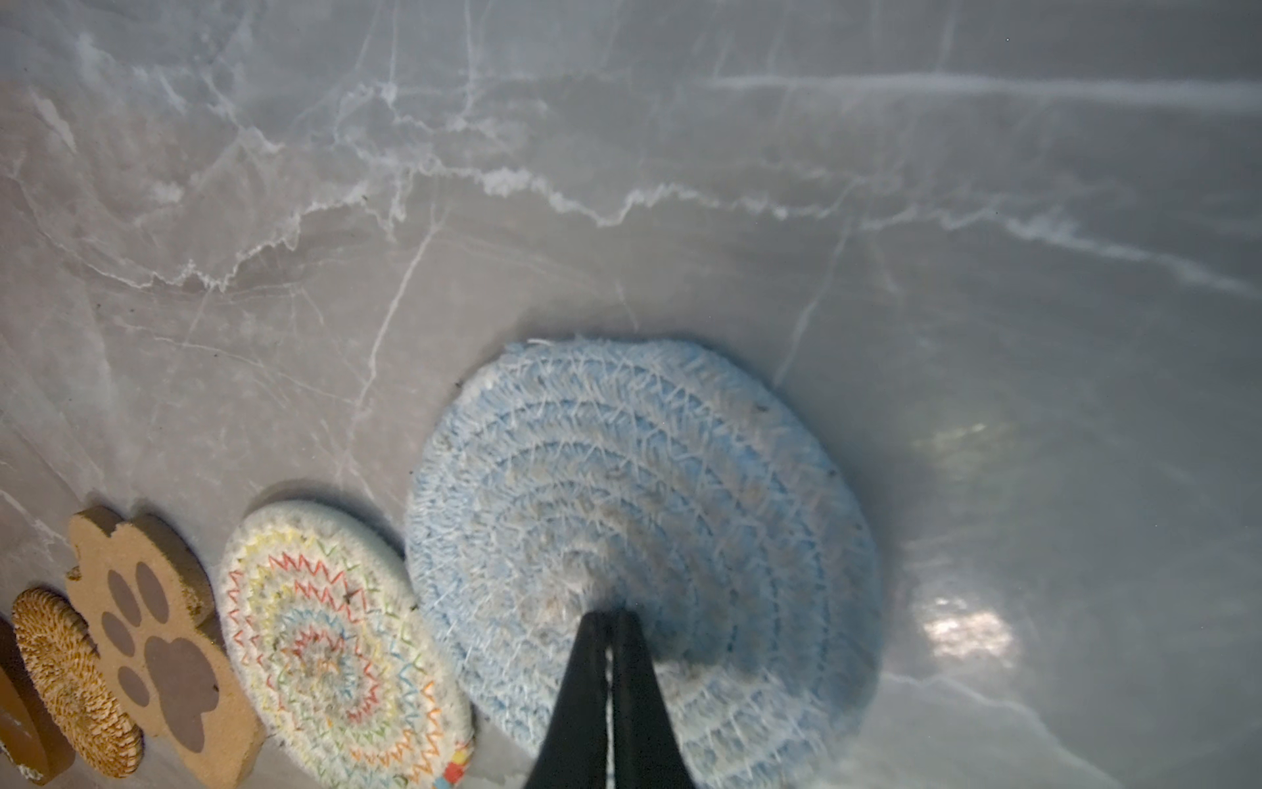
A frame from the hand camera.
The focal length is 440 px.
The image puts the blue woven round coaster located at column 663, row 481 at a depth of 9 centimetres.
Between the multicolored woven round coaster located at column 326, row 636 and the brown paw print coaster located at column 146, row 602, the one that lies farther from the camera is the brown paw print coaster.
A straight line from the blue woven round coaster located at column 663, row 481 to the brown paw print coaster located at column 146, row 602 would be 23 centimetres long.
